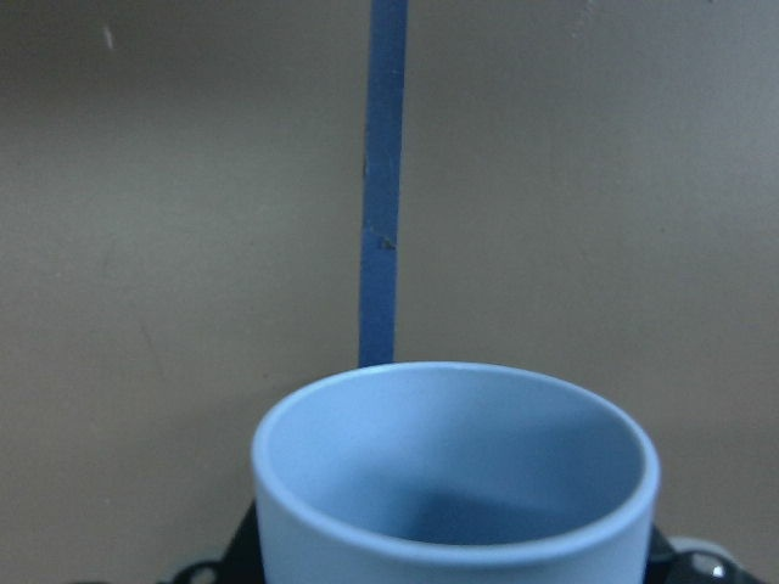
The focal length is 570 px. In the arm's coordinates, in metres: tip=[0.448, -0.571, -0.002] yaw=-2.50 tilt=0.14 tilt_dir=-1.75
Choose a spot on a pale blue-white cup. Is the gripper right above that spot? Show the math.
Pale blue-white cup: pixel (404, 473)
Spot straight below the gripper: (434, 497)
Offset right in the image ≈ -0.009 m
Offset up in the image ≈ 0.008 m
Image right, in the arm's axes = (cos(yaw), sin(yaw)) = (cos(-2.50), sin(-2.50)) = (-0.801, -0.598)
Image up, in the arm's axes = (-sin(yaw), cos(yaw)) = (0.598, -0.801)
Move = offset right × image right + offset up × image up = -0.009 × (-0.801, -0.598) + 0.008 × (0.598, -0.801) = (0.012, -0.001) m
Goal = tip + move = (0.448, -0.571) + (0.012, -0.001) = (0.460, -0.572) m
Length of the move = √(0.012² + (-0.001)²) = 0.012 m
Lined up (within 0.02 m)? 0.012 < 0.02, so yes
